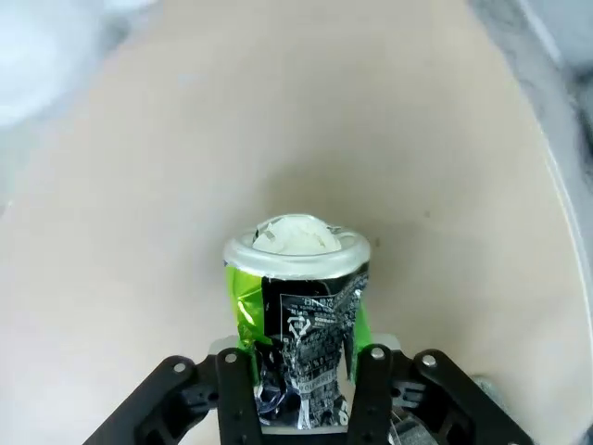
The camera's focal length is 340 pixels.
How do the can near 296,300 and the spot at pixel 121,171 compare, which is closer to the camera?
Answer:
The can near 296,300 is closer.
